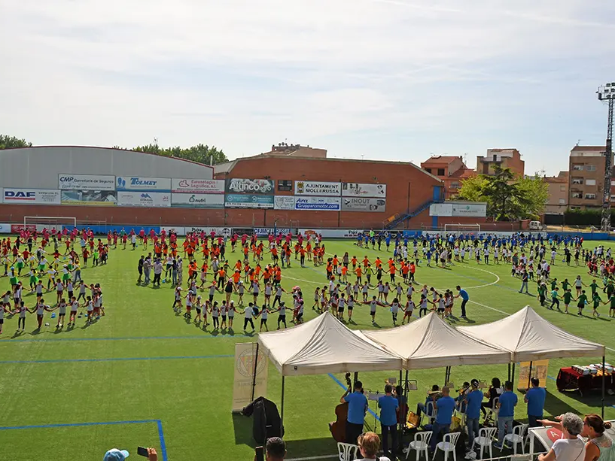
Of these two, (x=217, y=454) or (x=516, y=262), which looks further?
(x=516, y=262)

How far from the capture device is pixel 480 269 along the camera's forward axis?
38.1 metres

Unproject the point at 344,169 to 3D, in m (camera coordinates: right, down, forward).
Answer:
(3.80, -6.28, 61.94)

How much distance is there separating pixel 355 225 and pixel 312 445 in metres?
51.5

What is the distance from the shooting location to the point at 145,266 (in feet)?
92.9

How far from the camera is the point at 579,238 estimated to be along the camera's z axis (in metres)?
47.4

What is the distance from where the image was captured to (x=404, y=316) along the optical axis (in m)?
21.9

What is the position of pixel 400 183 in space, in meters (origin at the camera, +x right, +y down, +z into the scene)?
(9.94, -4.97, 64.08)

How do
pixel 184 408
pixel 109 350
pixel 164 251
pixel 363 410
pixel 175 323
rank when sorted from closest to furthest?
1. pixel 363 410
2. pixel 184 408
3. pixel 109 350
4. pixel 175 323
5. pixel 164 251

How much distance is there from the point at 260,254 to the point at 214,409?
2544 cm

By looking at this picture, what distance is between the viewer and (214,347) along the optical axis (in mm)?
17417

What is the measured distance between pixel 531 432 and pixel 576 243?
42.7 meters

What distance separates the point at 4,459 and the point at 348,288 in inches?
601

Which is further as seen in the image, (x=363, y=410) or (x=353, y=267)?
(x=353, y=267)

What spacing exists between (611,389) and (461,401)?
5472mm

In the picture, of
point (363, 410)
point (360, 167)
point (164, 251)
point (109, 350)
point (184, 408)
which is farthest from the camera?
point (360, 167)

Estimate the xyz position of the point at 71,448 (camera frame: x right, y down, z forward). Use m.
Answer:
(-4.09, 3.78, 10.41)

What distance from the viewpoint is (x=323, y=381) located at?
14735 mm

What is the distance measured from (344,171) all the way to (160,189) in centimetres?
1866

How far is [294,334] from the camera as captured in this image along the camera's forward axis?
38.9 ft

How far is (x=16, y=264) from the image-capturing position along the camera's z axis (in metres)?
28.8

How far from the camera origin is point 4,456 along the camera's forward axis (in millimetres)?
10006
